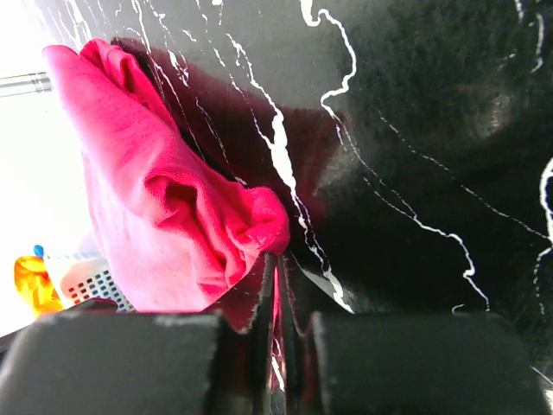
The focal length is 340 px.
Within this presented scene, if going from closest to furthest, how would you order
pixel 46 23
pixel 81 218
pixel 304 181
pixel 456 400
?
pixel 456 400
pixel 304 181
pixel 46 23
pixel 81 218

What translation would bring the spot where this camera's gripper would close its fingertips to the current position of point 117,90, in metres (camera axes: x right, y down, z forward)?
(-0.089, -0.087, 0.038)

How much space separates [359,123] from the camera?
0.094m

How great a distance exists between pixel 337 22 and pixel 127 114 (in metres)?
0.123

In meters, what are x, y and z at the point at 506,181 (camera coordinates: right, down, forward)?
(0.047, -0.006, 0.070)

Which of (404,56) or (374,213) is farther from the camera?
(374,213)

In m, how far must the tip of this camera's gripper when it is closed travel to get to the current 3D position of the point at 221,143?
0.058

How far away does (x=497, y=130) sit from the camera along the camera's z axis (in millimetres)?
68

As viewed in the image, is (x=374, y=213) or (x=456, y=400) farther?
(x=374, y=213)

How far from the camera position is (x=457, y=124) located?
0.073 m

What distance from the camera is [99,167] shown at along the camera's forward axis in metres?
0.162

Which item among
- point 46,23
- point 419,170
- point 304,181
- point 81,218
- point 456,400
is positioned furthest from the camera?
point 81,218

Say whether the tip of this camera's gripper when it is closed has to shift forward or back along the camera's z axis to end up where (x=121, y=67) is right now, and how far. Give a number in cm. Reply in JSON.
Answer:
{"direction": "forward", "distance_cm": 4.5}

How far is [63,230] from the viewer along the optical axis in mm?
737

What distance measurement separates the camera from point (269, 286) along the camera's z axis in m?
0.104

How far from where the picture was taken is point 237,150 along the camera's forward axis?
0.150 m

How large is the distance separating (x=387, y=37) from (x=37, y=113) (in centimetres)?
85.9

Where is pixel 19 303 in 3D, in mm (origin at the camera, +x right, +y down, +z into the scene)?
(-537, 189, 689)

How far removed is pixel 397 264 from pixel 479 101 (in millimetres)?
51

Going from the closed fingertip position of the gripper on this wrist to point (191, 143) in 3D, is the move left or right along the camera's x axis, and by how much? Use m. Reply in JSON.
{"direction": "left", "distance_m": 0.047}

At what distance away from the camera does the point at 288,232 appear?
136mm

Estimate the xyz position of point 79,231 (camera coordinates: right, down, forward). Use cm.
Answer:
(-45.0, 4.5, 75.4)

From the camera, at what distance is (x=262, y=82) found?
0.392 feet

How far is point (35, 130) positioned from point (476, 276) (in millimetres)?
873

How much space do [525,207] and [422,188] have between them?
0.023 meters

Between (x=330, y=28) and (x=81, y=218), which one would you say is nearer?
(x=330, y=28)

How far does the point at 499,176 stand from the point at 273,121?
76mm
